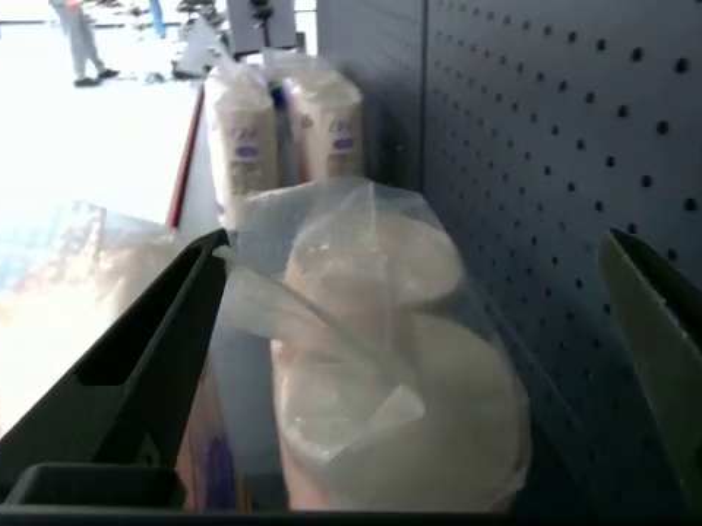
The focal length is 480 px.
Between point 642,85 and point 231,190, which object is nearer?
point 642,85

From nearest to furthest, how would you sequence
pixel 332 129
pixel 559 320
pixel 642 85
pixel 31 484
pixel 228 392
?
pixel 31 484
pixel 642 85
pixel 559 320
pixel 228 392
pixel 332 129

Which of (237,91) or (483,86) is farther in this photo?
(237,91)

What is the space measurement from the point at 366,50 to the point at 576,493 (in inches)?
23.92

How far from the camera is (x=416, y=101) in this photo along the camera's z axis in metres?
0.512

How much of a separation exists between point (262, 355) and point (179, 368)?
33.2 centimetres

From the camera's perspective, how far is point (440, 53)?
0.424 m

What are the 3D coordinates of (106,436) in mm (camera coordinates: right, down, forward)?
(-35, 25, 71)

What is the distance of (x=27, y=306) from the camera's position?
0.187 meters

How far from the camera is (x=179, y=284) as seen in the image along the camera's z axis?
10.6 cm

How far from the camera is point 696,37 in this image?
17.6 cm

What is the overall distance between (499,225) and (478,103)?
9.6 centimetres

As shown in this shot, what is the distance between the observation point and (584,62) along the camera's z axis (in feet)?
0.790

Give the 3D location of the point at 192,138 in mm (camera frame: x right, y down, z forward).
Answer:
(-277, -220, 854)

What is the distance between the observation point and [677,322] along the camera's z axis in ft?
0.282

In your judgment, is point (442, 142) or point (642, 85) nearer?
point (642, 85)

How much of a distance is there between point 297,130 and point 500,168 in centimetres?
31.9

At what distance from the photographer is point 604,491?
27.4cm

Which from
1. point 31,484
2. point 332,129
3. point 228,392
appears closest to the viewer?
point 31,484

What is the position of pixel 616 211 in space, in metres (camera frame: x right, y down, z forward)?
(0.132, -0.026, 0.230)

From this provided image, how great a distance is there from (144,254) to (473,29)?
0.291m

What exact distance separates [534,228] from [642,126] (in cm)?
10.9

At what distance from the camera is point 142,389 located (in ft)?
0.269
